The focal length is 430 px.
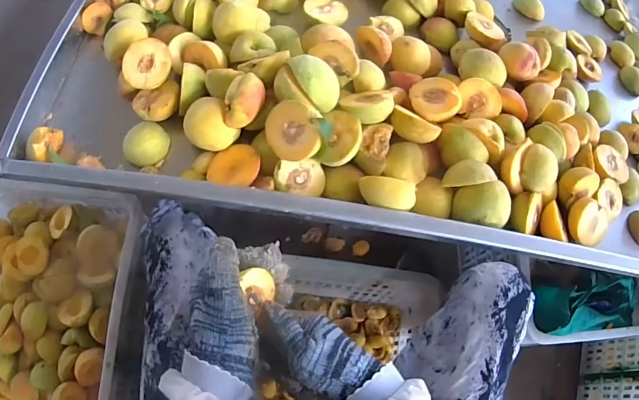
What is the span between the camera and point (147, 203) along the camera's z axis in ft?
2.19

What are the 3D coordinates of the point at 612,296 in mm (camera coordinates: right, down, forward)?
(519, 153, 604)

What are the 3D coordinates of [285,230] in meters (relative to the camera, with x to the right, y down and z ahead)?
(-0.071, 0.063, 0.896)

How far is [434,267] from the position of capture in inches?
34.78

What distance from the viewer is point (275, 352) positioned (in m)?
0.35

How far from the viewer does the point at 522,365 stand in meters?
0.88

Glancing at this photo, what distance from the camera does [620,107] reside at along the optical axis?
649 mm

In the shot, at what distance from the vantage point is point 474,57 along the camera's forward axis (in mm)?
541

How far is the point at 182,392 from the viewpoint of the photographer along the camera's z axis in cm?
29.5

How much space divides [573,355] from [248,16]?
1003mm

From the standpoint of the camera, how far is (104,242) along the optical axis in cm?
62.9

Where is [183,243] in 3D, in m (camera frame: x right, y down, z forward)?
(-0.155, 0.048, 0.464)

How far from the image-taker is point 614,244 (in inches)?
21.20
